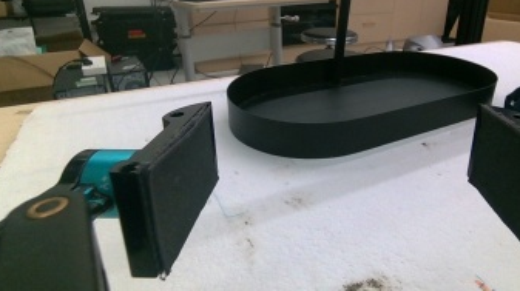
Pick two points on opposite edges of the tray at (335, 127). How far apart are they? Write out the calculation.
Physical span ≈ 25.0 cm
Edge pixels: (229, 121), (493, 86)
Apparent span = √((493 - 229)² + (121 - 86)²) = 266 px
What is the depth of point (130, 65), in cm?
163.3
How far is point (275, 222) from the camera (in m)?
0.196
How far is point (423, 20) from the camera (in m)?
3.122
